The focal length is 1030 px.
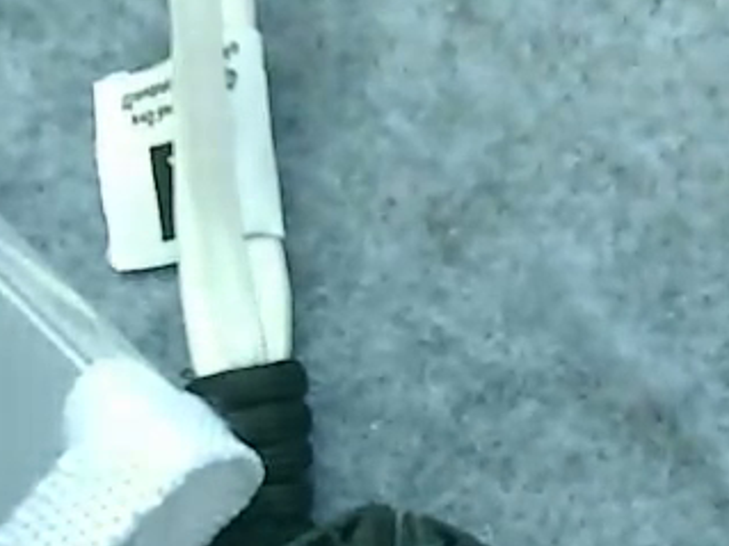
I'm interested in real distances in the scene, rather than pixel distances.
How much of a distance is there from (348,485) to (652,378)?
4.3 centimetres

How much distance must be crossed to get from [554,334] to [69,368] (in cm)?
6.6

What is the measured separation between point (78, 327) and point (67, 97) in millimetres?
34

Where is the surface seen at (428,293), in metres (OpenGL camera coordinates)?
(0.009, -0.003, -0.140)

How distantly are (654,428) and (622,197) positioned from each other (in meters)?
0.032

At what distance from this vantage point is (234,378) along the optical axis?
13.3 cm

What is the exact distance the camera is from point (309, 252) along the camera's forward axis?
0.470 feet

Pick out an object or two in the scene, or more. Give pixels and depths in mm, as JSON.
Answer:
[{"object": "white strap", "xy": [218, 21], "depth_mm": 141}]

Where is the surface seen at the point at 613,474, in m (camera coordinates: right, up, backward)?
(0.033, -0.026, -0.132)

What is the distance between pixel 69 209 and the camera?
0.488 ft

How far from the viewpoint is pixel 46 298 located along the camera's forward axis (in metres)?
0.145

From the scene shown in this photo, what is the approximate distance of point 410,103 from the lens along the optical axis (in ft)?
0.481

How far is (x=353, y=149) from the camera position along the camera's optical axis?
146 mm

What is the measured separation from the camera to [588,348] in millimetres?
136

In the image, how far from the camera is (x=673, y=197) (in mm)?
139
